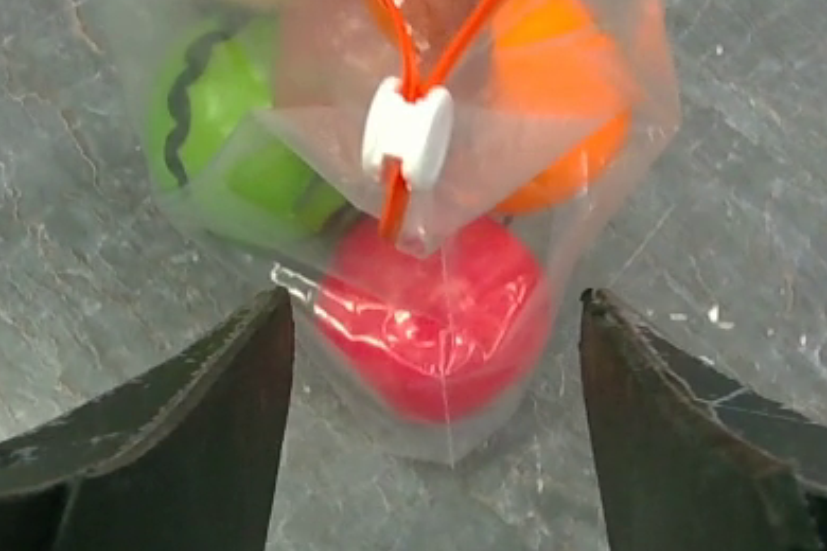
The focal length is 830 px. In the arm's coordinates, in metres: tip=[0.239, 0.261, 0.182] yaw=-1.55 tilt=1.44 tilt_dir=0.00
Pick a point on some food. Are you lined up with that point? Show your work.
Food: at (437, 331)
Where the gripper would land if lowered vertically: (343, 501)
Gap right in the picture ≈ 0.020 m
Gap up in the picture ≈ 0.036 m
Picture right, in the arm's axes = (cos(yaw), sin(yaw)) = (cos(-1.55), sin(-1.55)) = (0.021, -1.000)
Picture up, in the arm's axes = (-sin(yaw), cos(yaw)) = (1.000, 0.021)
Move = gap right · picture right + gap up · picture up = 0.020 · (0.021, -1.000) + 0.036 · (1.000, 0.021) = (0.036, -0.019) m
New position = tip + move = (0.239, 0.261) + (0.036, -0.019) = (0.275, 0.242) m
Length of the move = √(0.036² + (-0.019)²) = 0.041 m
Lined up (within 0.02 m)? 0.041 ≥ 0.02, so no
